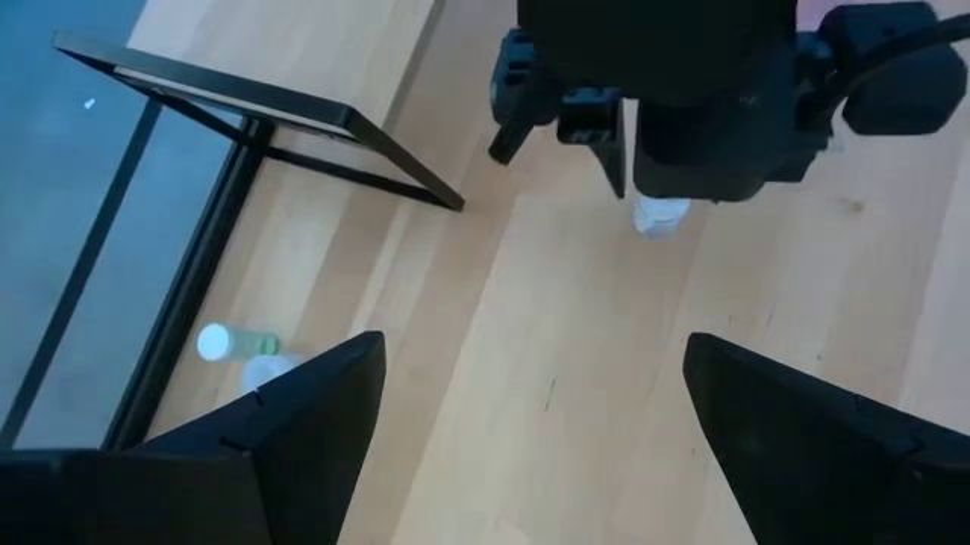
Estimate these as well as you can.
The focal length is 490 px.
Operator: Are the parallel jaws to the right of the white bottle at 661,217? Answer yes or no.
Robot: no
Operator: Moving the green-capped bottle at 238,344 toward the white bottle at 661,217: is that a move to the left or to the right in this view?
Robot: right
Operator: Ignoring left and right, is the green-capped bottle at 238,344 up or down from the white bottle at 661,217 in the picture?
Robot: down
